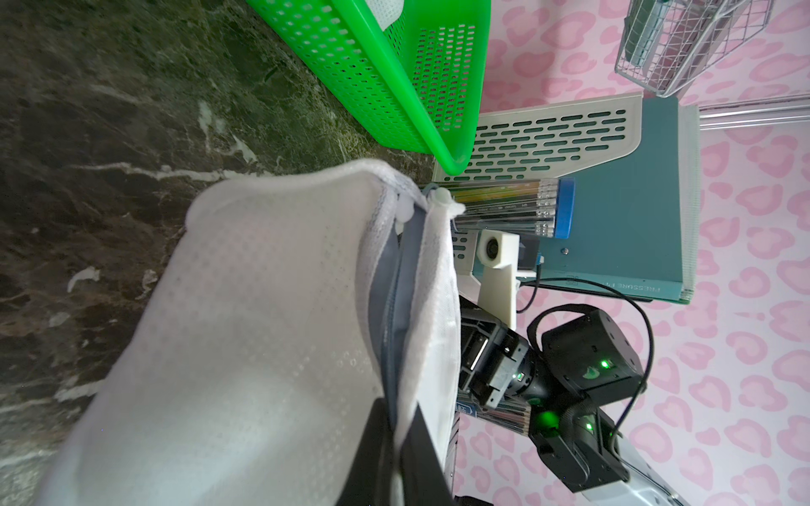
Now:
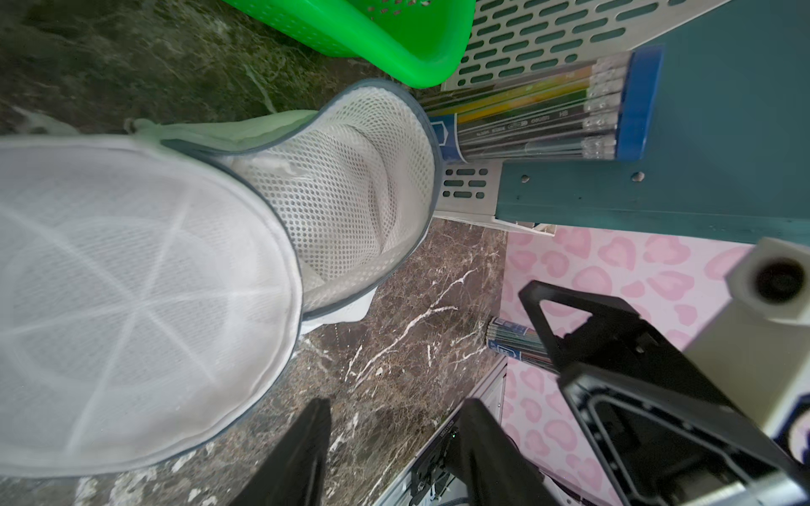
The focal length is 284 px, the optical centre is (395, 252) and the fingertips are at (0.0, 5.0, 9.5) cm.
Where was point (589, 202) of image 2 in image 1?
[537, 265]
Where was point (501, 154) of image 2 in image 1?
[484, 226]
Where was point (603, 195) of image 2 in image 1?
[546, 260]
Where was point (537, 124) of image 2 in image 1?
[509, 209]
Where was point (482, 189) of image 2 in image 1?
[463, 252]
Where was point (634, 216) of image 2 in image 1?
[565, 275]
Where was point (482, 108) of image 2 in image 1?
[472, 195]
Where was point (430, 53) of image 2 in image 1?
[455, 156]
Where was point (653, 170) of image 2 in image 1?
[573, 247]
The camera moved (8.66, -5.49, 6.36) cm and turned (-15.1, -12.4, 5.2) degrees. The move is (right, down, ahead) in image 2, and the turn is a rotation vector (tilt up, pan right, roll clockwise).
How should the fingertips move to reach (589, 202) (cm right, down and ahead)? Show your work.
Same point in image 1: (537, 265)
Lens distortion: small
Without the rotation = (537, 265) rotated by (15.1, 12.4, -5.2) degrees = (628, 166)
Parallax in x = 628 - 589 = 39 px
Pixels from centre = 628 - 395 = 233 px
Depth = (focal length · move right - pixels from centre · move ahead) / parallax = (284 · 8.66 - 233 · 6.36) / 39 = (2459.44 - 1481.88) / 39 = 977.56 / 39 = 25.1 cm
Right of the camera ≈ 17.2 cm
Down from the camera ≈ -4.2 cm
From the fingertips = (right, down, depth) - fingertips = (17.2, -4.2, 25.1) - (0.0, 5.0, 9.5) = (17.2, -9.2, 15.6) cm
Would closing now pinch that exact spot? no
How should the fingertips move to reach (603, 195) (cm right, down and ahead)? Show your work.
Same point in image 1: (546, 260)
Lens distortion: small
Without the rotation = (546, 260) rotated by (15.1, 12.4, -5.2) degrees = (641, 159)
Parallax in x = 641 - 603 = 38 px
Pixels from centre = 641 - 395 = 246 px
Depth = (focal length · move right - pixels from centre · move ahead) / parallax = (284 · 8.66 - 246 · 6.36) / 38 = (2459.44 - 1564.56) / 38 = 894.88 / 38 = 23.5 cm
Right of the camera ≈ 17.4 cm
Down from the camera ≈ -4.5 cm
From the fingertips = (right, down, depth) - fingertips = (17.4, -4.5, 23.5) - (0.0, 5.0, 9.5) = (17.4, -9.5, 14.0) cm
Would closing now pinch that exact spot? no
